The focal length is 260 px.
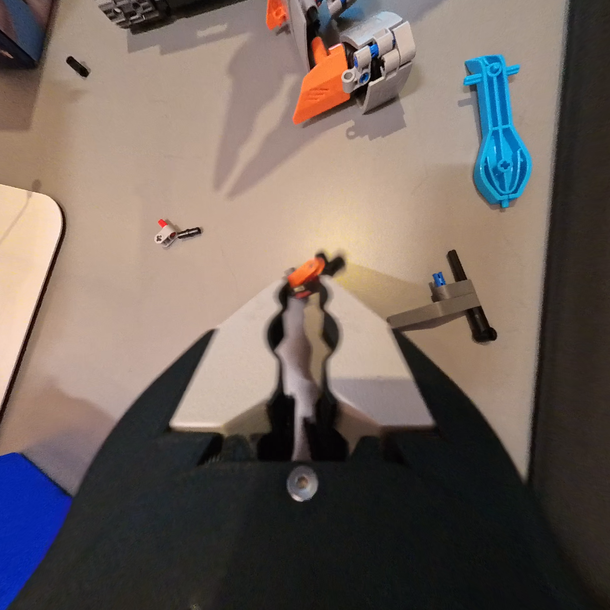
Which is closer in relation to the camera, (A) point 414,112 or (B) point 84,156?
(A) point 414,112

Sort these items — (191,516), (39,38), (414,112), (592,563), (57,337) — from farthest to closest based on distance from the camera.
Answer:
(39,38), (57,337), (414,112), (592,563), (191,516)

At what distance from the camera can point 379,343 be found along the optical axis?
0.287 feet

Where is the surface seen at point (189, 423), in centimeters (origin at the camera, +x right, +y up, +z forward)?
(-2.9, -2.9, 6.3)

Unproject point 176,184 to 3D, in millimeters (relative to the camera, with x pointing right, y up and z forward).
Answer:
(-97, 91, 193)

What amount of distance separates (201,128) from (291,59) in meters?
0.082

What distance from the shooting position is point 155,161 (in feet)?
0.650

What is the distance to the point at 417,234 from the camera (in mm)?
159

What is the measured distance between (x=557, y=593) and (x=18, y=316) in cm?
31.2

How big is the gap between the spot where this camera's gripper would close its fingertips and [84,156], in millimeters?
219

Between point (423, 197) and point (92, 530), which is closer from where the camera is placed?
point (92, 530)

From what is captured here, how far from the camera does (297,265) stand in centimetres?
17.0

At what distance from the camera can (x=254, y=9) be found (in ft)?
0.641

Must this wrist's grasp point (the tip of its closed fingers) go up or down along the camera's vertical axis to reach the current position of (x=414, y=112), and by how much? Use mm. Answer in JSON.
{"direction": "up", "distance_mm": 109}

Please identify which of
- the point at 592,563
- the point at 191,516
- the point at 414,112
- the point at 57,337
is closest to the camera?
the point at 191,516

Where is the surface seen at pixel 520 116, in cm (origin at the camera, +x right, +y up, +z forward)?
(13.0, 11.3, 15.4)

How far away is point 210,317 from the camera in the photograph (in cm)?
17.7

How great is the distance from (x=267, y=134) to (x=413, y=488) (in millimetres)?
213

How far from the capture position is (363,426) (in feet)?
0.213

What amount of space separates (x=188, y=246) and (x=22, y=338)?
0.151m

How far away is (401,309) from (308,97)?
141 mm

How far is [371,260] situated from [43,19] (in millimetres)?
362

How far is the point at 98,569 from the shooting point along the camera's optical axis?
0.039 m

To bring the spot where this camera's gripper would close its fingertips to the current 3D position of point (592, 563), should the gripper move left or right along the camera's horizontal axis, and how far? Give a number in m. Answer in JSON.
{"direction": "right", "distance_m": 0.127}

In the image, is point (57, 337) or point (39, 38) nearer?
point (57, 337)

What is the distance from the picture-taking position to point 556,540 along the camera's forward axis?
12.0 centimetres

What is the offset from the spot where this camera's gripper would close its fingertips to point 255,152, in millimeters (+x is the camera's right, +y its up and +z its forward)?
(-36, 94, 32)
